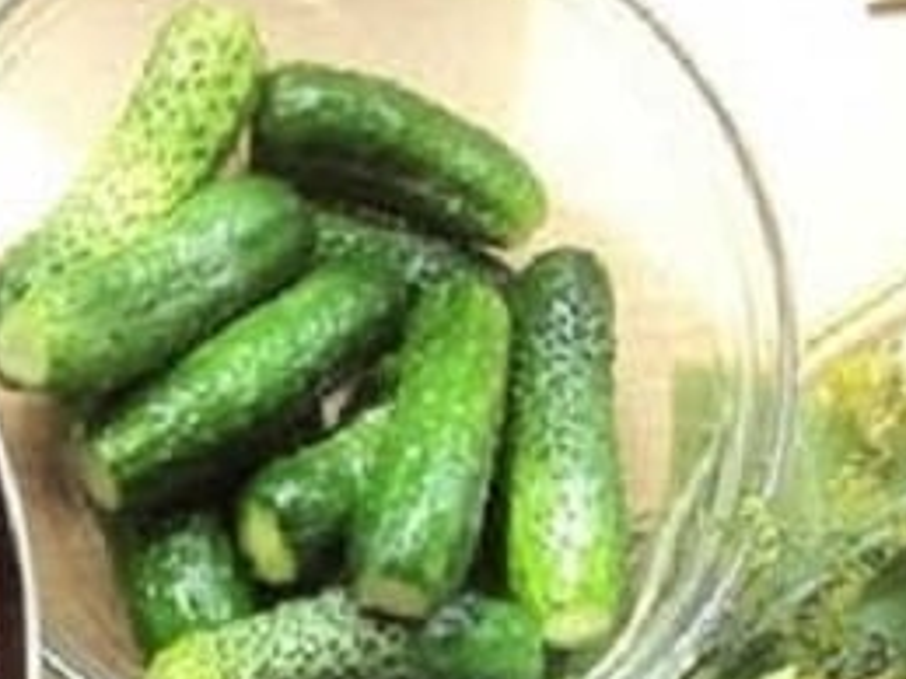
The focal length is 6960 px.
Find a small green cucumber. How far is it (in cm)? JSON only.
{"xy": [564, 453], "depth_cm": 168.3}
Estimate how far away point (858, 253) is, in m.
1.739
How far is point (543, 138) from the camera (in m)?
1.743
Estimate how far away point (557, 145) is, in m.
1.743
